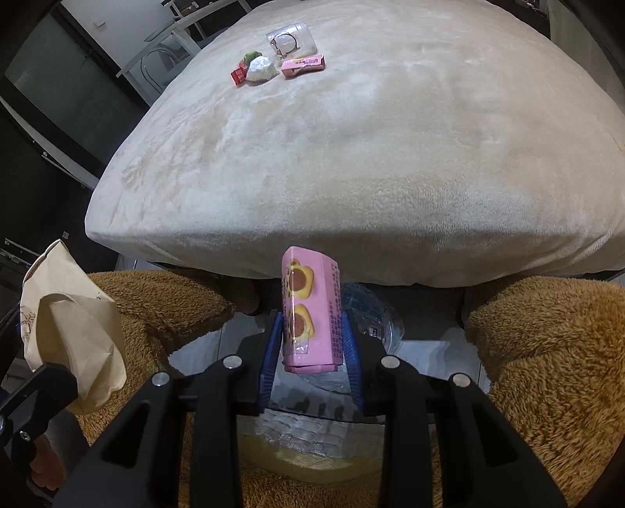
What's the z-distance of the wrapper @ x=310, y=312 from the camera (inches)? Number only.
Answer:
4.5
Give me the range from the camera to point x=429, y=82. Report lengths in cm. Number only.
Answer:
20.3
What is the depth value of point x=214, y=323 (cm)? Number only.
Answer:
45.2
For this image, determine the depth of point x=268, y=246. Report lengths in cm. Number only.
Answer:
28.2
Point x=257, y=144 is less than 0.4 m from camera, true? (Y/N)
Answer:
Y
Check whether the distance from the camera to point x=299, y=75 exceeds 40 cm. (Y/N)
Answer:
N
